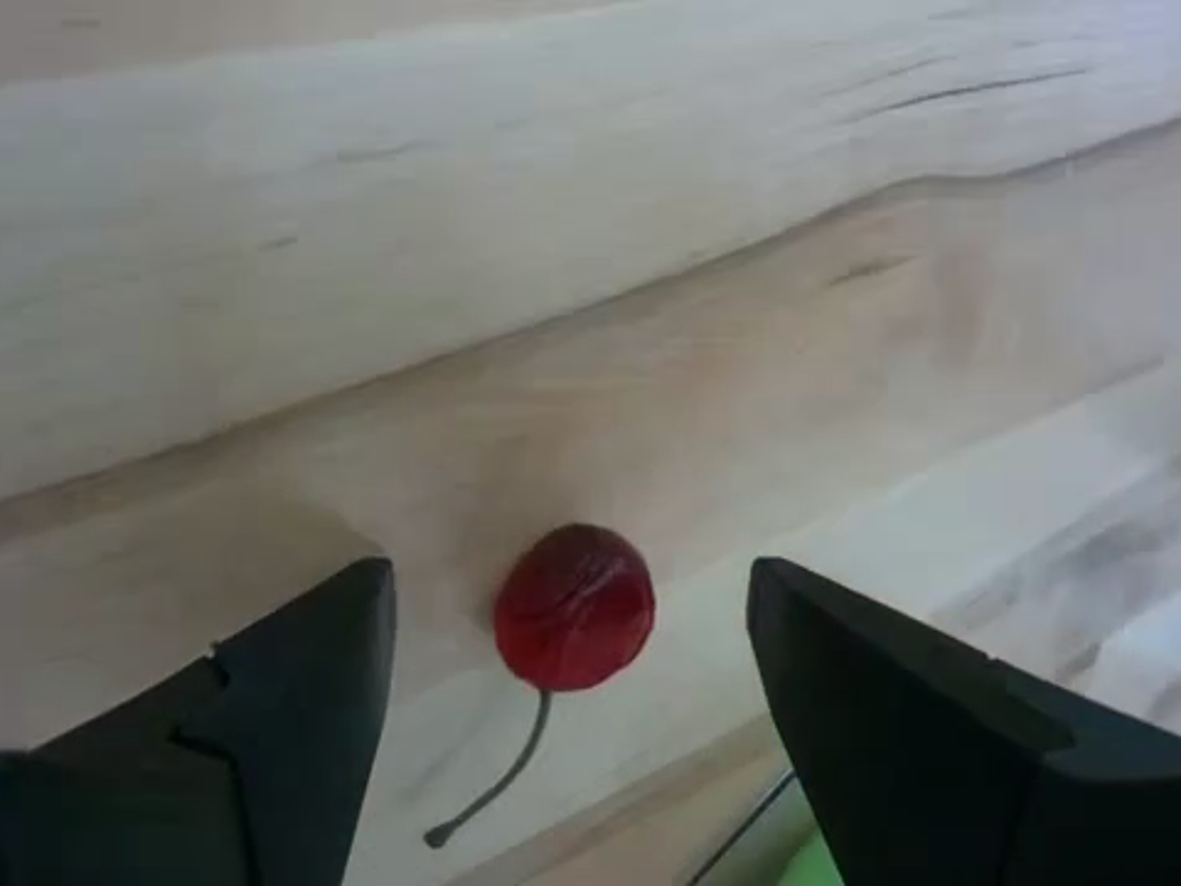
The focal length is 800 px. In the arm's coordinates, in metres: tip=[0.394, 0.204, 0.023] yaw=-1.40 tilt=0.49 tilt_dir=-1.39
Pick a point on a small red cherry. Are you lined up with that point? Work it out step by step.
Small red cherry: pixel (574, 606)
Spot straight below the gripper: (569, 585)
Offset right in the picture ~ 0.000 m
Offset up in the picture ~ -0.003 m
Picture right, in the arm's axes = (cos(yaw), sin(yaw)) = (cos(-1.40), sin(-1.40)) = (0.170, -0.985)
Picture up, in the arm's axes = (-sin(yaw), cos(yaw)) = (0.985, 0.170)
Move = offset right * picture right + offset up * picture up = 0.000 * (0.170, -0.985) + (-0.003) * (0.985, 0.170) = (-0.003, -0.001) m
Goal = tip + move = (0.394, 0.204) + (-0.003, -0.001) = (0.391, 0.203) m
Length of the move = sqrt((-0.003)**2 + (-0.001)**2) = 0.003 m
Lined up (within 0.02 m)? 0.003 < 0.02, so yes
